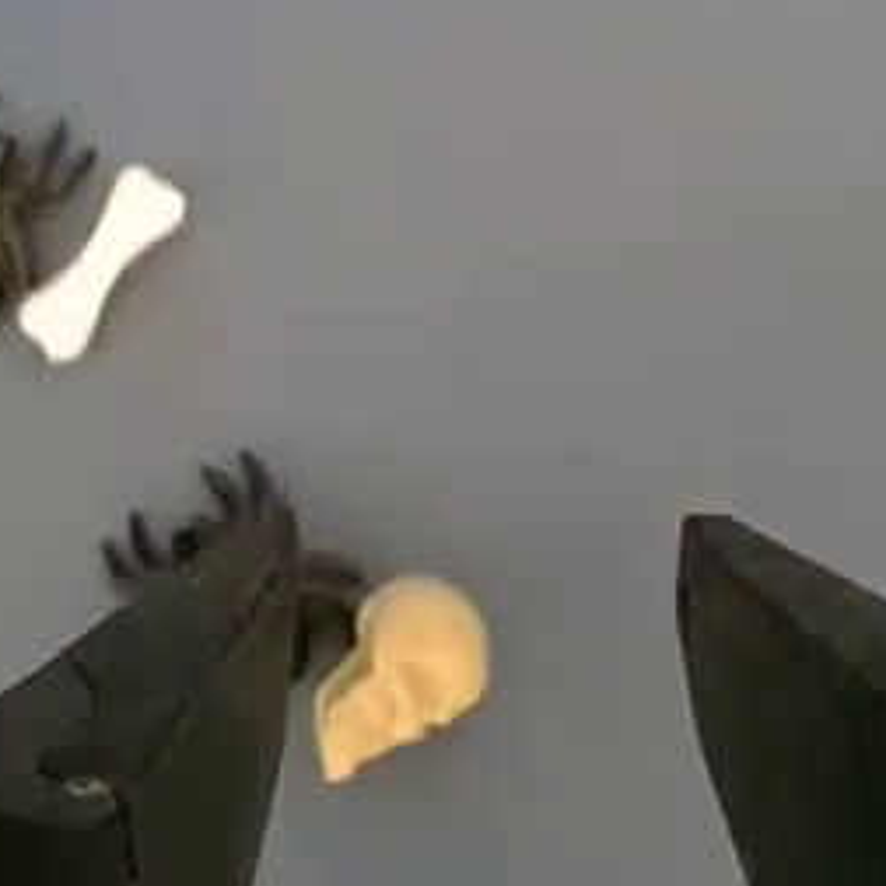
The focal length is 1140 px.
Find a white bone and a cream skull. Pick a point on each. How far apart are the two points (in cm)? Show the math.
White bone: at (96, 264), depth ≈ 14.1 cm
Cream skull: at (404, 681), depth ≈ 12.3 cm
Difference in the image plane ≈ 6.0 cm
Depth difference = 14.1 - 12.3 = 1.8 cm
Distance = √(difference in the image plane² + depth difference²) = √(6.0² + 1.8²) = 6.3 cm
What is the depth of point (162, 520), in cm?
13.9
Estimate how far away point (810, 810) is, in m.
0.08
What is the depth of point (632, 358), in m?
0.14
